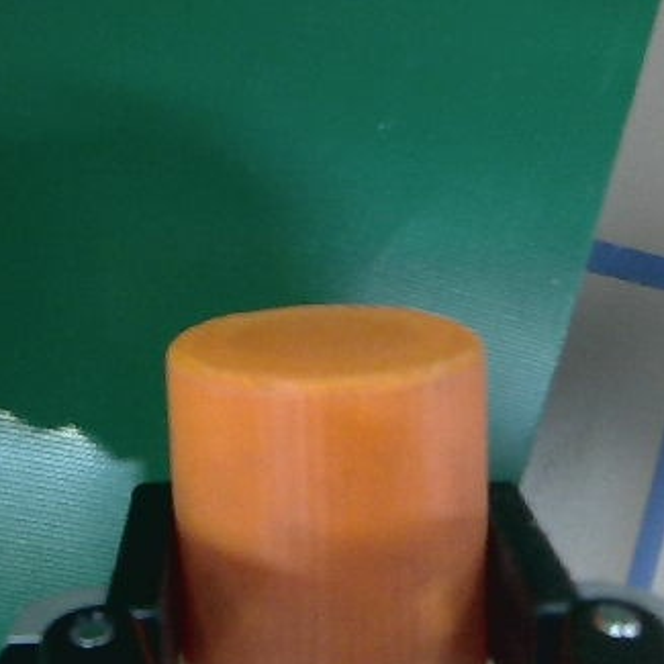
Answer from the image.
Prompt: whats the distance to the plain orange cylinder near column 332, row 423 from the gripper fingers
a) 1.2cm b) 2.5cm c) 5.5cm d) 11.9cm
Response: c)

